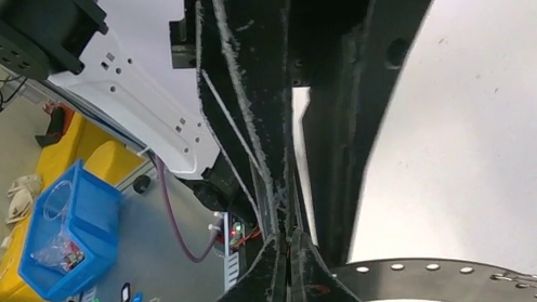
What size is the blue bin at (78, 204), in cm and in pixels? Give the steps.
Physical size ≈ 23.9 cm
Edge pixels: (25, 280), (116, 190)
Apparent size = √((116 − 25)² + (280 − 190)²) = 128 px
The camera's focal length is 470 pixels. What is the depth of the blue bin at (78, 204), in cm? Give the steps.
Depth = focal length × physical size / apparent size = 470 × 23.9 / 128 = 87.8 cm
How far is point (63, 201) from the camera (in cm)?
94.8
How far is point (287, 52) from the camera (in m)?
0.13
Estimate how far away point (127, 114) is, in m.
0.49
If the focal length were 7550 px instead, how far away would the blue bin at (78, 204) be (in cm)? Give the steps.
Depth = focal length × physical size / apparent size = 7550 × 23.9 / 128 = 1409.7 cm
